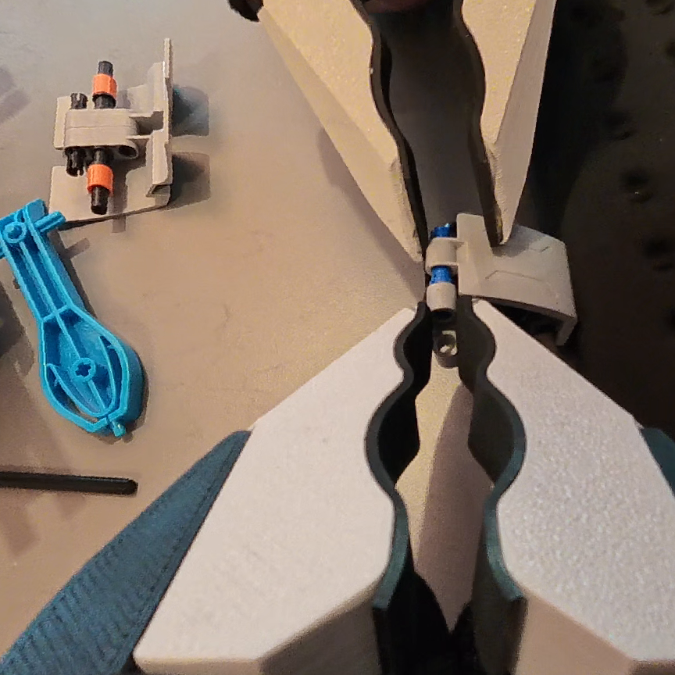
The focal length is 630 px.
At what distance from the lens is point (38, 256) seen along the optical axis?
225 millimetres

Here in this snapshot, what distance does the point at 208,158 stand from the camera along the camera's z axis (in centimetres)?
23.6

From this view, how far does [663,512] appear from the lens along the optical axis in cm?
7.2

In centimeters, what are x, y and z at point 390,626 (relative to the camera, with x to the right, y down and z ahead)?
(0.7, 3.3, 7.1)

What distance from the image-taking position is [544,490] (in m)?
0.078

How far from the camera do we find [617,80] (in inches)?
6.99

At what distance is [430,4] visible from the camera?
0.778ft

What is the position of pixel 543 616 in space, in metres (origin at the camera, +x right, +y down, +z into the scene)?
(0.023, 0.030, 0.063)

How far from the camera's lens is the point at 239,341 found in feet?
0.667

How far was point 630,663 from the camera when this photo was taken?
0.057m

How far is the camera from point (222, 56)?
255 mm
